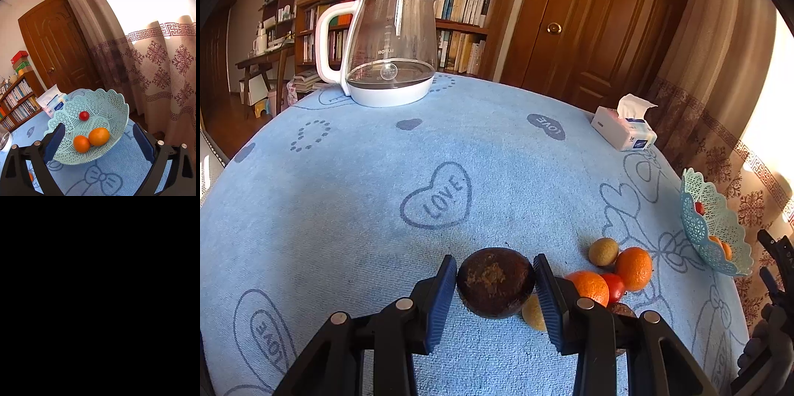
### Find the distance between the surface at (159, 142) and the camera. Report lengths in m. Digits only.
0.064

### How far would I have to move to get from the red fruit at (83, 115) to the surface at (151, 128) in a straight line? Report lengths in m. Digits only.
0.696

### how about the surface at (65, 139), is it farther than 0.1 m from the camera
Yes

### The surface at (38, 76) nearer to the lens than the red fruit at (83, 115)?
No

### Checking: how far is the surface at (22, 108) from the surface at (84, 108)? Report lengths in m. Digits only.
1.334

